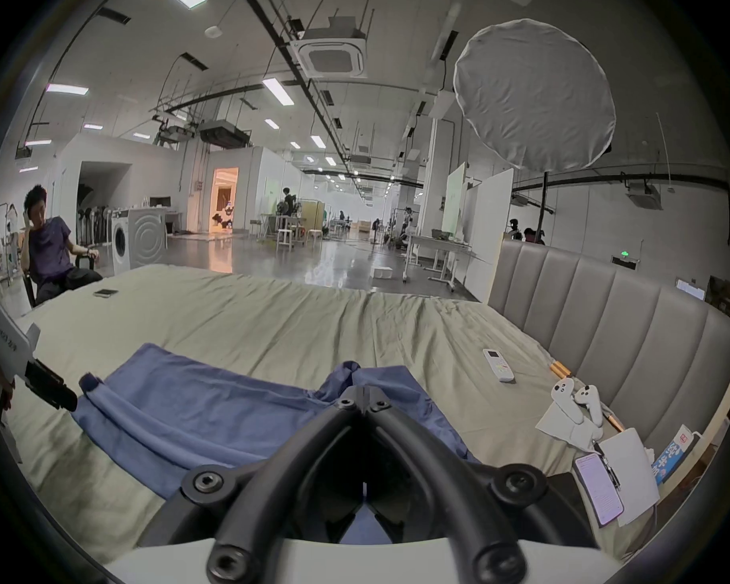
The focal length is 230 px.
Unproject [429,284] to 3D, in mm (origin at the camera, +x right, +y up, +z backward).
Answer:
(1019, 114, -3490)

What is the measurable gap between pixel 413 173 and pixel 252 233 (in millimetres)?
5417

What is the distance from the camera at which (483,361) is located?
21.20 inches

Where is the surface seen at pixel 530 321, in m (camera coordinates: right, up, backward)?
(0.626, -0.110, -0.704)

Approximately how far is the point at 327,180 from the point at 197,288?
704.3 cm

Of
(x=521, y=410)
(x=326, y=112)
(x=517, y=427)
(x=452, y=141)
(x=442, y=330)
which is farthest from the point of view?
(x=326, y=112)

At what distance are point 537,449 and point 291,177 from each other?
8.17 meters

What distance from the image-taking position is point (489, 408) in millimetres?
368

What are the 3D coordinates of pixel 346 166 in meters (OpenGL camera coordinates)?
(-0.621, 4.213, -6.816)

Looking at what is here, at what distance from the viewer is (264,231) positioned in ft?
19.65

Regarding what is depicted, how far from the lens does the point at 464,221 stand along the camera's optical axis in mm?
3698

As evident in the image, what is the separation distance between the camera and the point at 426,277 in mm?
4008

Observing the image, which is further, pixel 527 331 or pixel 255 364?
pixel 527 331

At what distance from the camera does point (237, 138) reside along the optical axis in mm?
5221

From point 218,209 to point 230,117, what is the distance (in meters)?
3.15

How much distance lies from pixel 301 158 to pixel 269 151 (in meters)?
1.21

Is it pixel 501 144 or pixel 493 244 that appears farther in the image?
pixel 493 244

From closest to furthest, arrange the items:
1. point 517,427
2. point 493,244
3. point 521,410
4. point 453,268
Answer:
point 517,427, point 521,410, point 493,244, point 453,268

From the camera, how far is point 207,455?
0.659 ft

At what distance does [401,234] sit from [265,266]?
4683mm

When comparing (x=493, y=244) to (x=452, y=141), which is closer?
(x=493, y=244)

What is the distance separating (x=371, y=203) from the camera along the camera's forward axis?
6.93 m

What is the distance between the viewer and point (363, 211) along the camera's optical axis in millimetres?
7006
